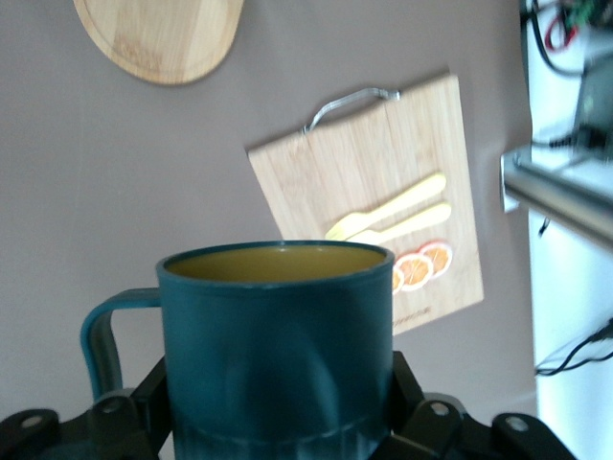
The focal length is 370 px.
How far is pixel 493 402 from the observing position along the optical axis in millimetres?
703

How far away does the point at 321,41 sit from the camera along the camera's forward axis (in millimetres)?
367

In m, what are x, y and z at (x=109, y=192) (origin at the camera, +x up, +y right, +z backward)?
(0.045, -0.213, -0.393)

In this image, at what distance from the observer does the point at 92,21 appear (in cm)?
31.8

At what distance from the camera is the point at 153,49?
33.6cm

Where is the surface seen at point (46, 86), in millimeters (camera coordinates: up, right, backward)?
(136, -243, -340)

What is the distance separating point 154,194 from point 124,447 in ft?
1.163

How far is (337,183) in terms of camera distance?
0.422 metres

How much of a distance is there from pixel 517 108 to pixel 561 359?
51.5cm

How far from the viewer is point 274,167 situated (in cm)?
40.0

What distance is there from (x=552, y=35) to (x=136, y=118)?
1.507ft

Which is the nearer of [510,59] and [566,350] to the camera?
[510,59]

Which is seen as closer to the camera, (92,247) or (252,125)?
(252,125)

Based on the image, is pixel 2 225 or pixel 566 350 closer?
pixel 2 225

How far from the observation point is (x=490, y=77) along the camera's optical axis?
41.3 centimetres

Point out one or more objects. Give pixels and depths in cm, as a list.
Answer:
- cup (278, 334): 9.1 cm

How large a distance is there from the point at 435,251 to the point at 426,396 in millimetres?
387

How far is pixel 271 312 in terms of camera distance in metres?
0.090
